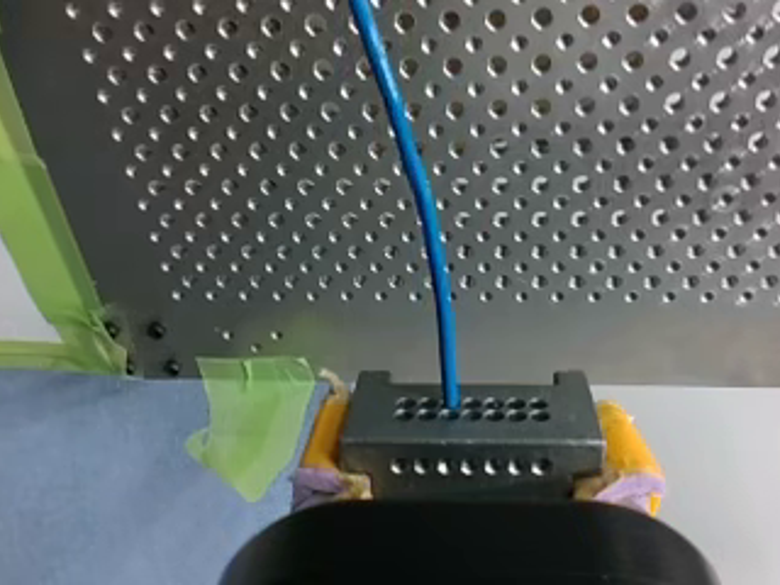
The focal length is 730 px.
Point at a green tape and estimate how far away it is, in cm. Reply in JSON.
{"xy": [257, 388], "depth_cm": 47.4}
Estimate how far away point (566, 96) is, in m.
0.338
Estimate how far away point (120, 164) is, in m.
0.381
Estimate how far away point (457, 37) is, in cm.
32.6
